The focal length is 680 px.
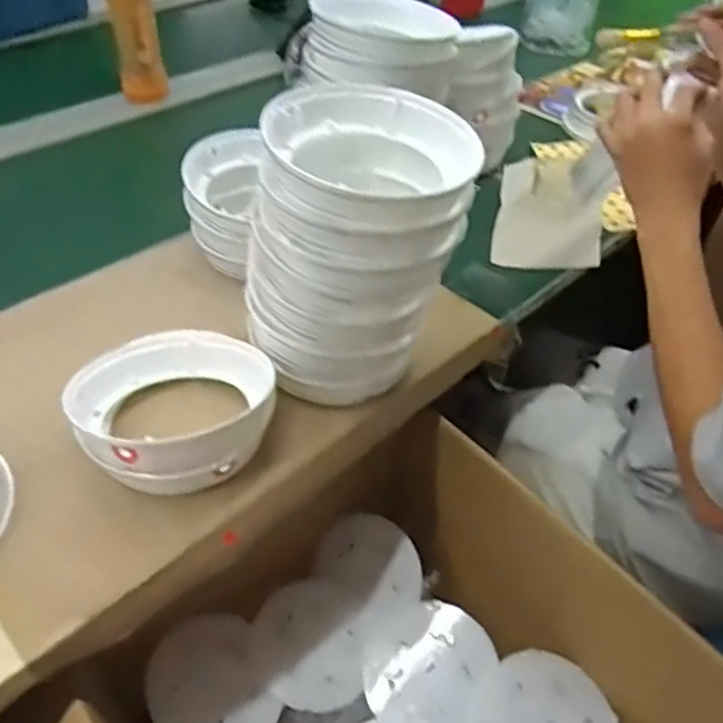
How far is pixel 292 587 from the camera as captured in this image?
0.729 metres

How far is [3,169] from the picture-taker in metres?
0.951

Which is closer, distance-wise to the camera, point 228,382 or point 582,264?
point 228,382

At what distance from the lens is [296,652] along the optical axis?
0.679m

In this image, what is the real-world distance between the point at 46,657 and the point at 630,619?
1.536ft

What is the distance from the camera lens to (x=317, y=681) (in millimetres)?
668

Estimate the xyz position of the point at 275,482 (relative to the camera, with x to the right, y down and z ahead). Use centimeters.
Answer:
(-6.9, 9.7, 54.5)

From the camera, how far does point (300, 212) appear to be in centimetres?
47.6

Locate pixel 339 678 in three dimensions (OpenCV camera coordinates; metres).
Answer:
(-0.021, 0.314, 0.674)

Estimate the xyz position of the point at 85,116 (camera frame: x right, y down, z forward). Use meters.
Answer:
(-0.399, -0.355, 0.985)

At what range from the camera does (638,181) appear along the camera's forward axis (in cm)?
57.5

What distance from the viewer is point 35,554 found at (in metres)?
0.488

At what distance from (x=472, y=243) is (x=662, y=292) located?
0.253 m

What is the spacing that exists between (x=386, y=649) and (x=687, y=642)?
0.281 metres

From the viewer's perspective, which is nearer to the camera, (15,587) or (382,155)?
(15,587)

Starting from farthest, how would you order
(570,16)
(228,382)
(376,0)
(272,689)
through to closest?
(570,16), (376,0), (272,689), (228,382)

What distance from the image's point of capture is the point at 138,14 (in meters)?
0.922

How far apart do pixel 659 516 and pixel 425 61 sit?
51.6cm

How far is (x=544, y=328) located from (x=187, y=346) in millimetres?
624

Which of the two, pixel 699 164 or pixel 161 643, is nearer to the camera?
pixel 699 164

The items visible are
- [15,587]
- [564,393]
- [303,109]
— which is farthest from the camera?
[564,393]

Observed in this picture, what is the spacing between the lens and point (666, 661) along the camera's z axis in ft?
1.869

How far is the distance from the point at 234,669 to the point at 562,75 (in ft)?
3.419
